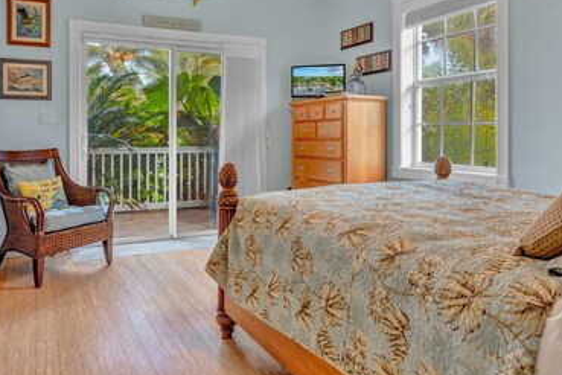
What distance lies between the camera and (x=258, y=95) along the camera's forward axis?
14.9 ft

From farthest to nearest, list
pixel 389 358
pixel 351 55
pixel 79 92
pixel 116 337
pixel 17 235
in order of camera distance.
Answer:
pixel 351 55
pixel 79 92
pixel 17 235
pixel 116 337
pixel 389 358

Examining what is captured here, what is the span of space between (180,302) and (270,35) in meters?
2.94

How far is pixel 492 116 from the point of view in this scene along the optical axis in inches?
131

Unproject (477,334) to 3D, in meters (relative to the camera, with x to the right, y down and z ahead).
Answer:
(0.41, 0.31, 1.05)

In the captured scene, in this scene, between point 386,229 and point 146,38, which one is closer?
point 386,229

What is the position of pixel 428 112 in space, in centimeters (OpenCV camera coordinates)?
(121, -65, 383)

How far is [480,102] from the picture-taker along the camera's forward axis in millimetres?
3419

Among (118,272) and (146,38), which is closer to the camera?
(118,272)

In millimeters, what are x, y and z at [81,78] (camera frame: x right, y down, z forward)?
(-1750, -952, 3651)

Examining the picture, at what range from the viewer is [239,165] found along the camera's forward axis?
4.54 metres

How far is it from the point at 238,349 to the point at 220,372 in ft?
0.72

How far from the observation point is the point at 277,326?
1776 millimetres

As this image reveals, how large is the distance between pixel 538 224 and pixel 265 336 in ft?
3.80

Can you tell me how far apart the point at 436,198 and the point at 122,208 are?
356cm

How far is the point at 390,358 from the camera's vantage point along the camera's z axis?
4.21ft

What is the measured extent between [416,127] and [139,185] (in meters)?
2.83

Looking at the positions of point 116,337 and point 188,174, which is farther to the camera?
point 188,174

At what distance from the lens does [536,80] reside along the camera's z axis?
117 inches

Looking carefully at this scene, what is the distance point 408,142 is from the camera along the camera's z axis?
3976mm

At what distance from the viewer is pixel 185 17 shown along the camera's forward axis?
404 cm

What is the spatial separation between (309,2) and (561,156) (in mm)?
2922

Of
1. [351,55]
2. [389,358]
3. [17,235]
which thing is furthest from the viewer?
[351,55]
